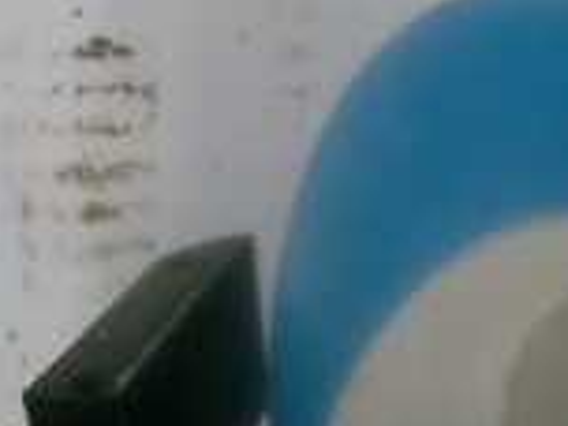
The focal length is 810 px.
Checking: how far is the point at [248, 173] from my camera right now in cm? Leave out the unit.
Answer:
23.5
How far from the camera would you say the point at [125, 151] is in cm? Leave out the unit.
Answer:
24.3
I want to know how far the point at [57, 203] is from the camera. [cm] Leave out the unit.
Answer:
24.9
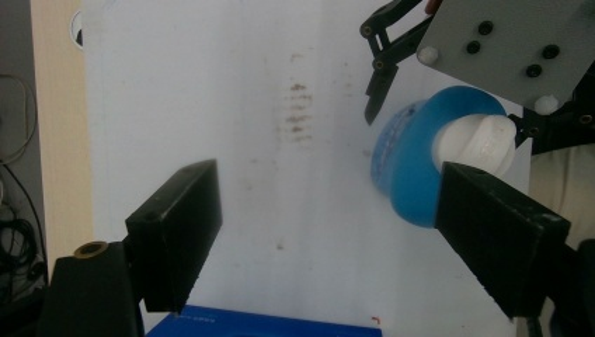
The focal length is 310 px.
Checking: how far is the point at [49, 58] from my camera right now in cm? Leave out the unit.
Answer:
39.4
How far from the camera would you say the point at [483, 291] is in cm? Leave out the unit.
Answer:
32.4
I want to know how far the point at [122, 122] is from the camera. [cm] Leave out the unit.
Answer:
37.0
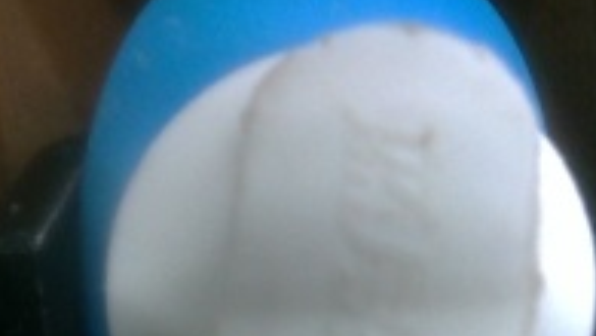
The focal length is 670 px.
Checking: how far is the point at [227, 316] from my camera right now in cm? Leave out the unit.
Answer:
6.3
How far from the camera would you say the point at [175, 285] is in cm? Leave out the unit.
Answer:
6.4
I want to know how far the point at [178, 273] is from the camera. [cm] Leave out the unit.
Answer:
6.4
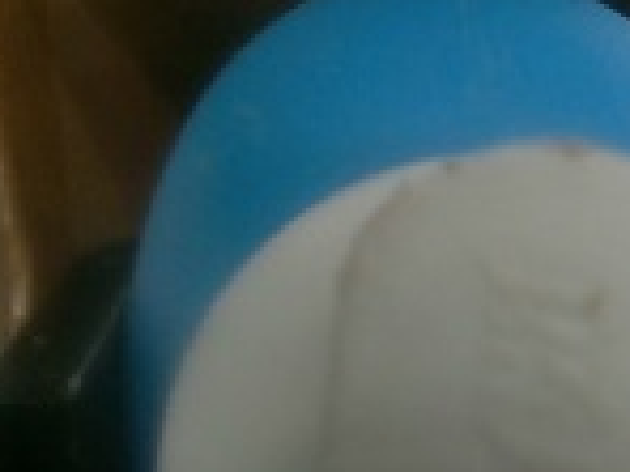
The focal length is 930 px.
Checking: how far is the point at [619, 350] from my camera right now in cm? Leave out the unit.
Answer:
6.1
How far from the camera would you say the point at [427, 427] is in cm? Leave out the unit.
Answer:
6.0
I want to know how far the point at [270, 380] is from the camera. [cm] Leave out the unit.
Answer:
6.3
